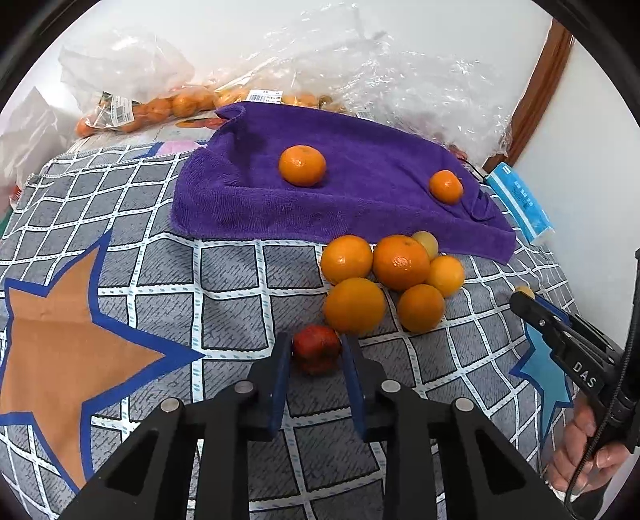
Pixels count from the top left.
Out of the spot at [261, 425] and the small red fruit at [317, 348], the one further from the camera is the small red fruit at [317, 348].
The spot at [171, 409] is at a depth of 5.9 cm.
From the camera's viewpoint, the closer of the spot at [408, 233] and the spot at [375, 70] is the spot at [408, 233].
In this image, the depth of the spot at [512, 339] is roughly 17.7 cm.
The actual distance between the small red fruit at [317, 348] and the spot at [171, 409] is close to 7.3 cm.
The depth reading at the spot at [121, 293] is 11.2 cm.
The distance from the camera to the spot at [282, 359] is 9.4 cm.
